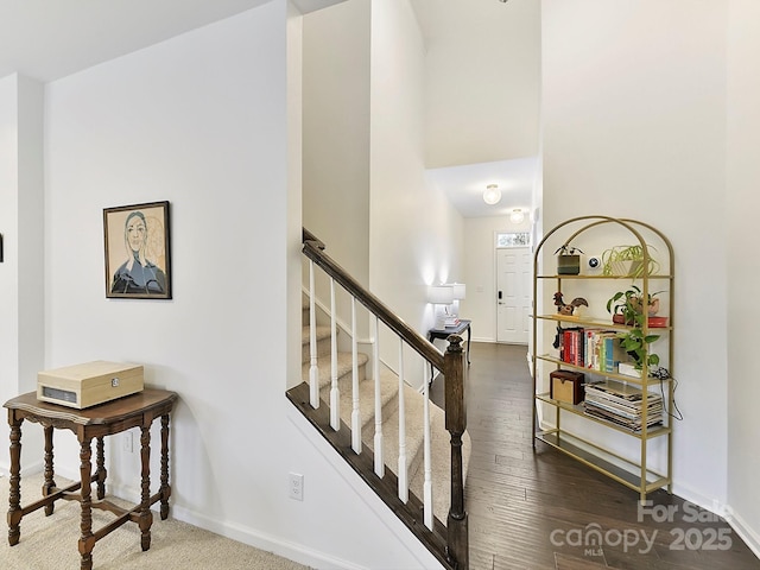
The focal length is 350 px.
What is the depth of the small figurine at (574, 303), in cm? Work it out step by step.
Edges: (553, 297), (588, 306)
Actual size ≈ 27.4 cm
Apparent size = √((588 - 553)² + (306 - 297)²) = 36 px
Depth = focal length · actual size / apparent size = 350 · 27.4 / 36 = 266.4 cm
